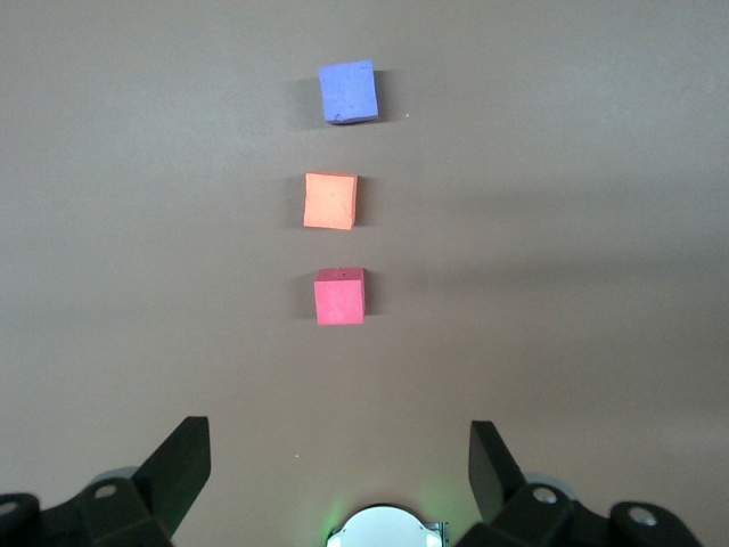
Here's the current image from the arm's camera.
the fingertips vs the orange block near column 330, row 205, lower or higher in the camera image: Lower.
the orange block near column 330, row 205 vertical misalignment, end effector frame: 11.7 centimetres up.
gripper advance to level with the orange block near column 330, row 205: 38.0 centimetres.
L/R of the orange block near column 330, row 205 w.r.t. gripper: Left.
